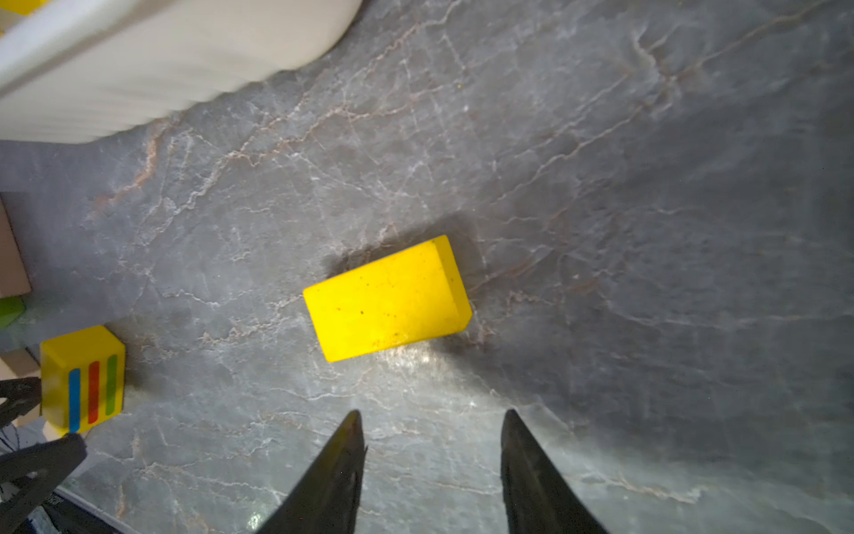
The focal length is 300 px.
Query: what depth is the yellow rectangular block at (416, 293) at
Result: 4.0 inches.
